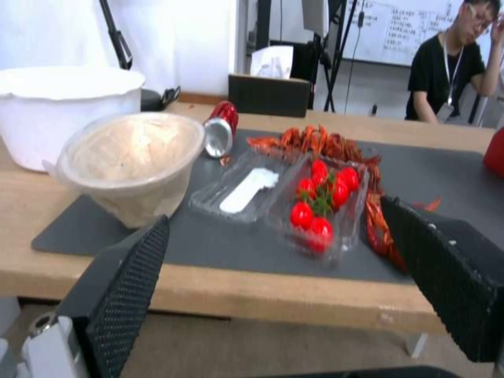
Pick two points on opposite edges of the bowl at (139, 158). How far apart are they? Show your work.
Physical span ≈ 14.3 cm
Edges: (89, 125), (186, 190)
Apparent span = √((186 − 89)² + (190 − 125)²) = 117 px
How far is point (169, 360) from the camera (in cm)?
102.5
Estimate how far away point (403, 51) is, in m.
2.48
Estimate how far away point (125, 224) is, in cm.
29.2
